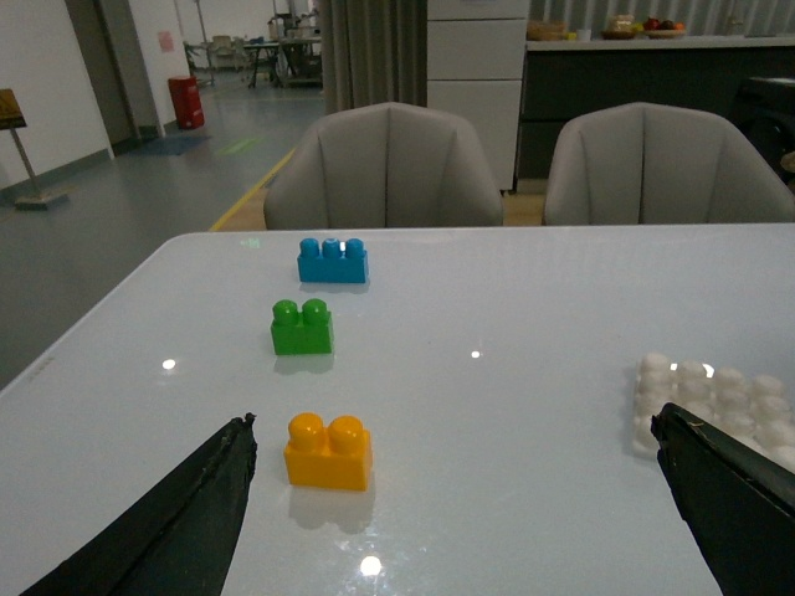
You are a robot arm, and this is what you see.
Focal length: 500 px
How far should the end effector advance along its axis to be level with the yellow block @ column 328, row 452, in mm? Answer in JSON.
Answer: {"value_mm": 193}
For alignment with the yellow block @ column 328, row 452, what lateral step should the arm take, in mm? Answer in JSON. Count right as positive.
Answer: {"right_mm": -61}
